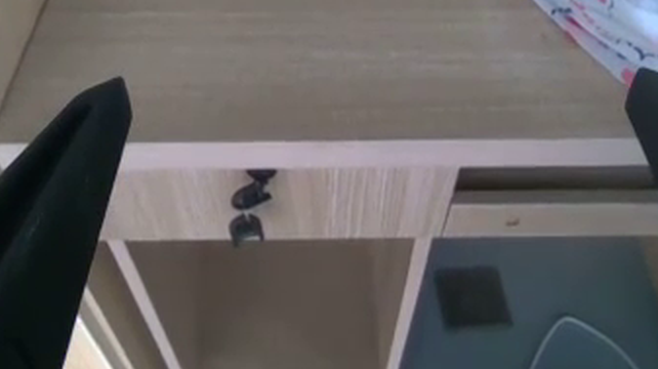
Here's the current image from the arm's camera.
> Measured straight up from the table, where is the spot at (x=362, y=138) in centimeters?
0.0 centimetres
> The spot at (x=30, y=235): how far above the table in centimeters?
25.3 centimetres
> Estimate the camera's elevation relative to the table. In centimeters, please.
33.2 centimetres
